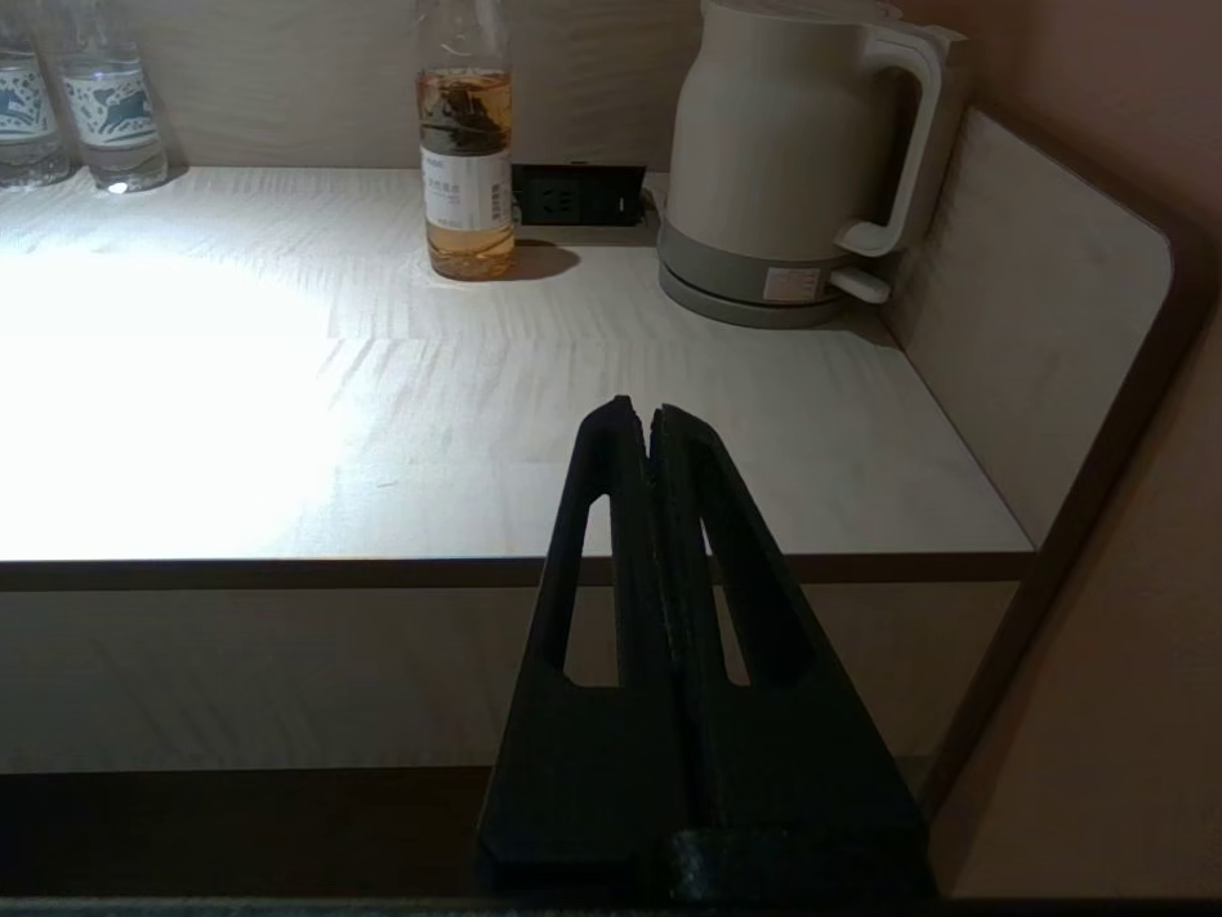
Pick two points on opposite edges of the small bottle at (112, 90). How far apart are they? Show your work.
Actual size ≈ 6.2 cm
Opposite edges: (68, 102), (145, 82)
Apparent size = sqrt((145 - 68)^2 + (102 - 82)^2) = 80 px
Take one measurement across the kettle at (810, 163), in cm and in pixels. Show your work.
Actual size ≈ 16.7 cm
Opposite edges: (674, 139), (937, 186)
Apparent size = sqrt((937 - 674)^2 + (186 - 139)^2) = 267 px
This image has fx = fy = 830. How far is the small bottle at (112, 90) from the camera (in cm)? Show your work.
Distance from the camera = focal length * actual size / apparent size = 830 * 6.2 / 80 = 64.3 cm
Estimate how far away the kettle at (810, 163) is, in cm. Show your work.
Distance from the camera = focal length * actual size / apparent size = 830 * 16.7 / 267 = 51.9 cm
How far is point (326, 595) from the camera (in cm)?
38.9
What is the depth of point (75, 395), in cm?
47.0
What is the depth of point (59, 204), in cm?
68.9
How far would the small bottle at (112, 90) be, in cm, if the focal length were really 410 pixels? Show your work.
Distance from the camera = focal length * actual size / apparent size = 410 * 6.2 / 80 = 31.8 cm
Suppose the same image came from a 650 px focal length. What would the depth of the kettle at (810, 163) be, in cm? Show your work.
Distance from the camera = focal length * actual size / apparent size = 650 * 16.7 / 267 = 40.7 cm
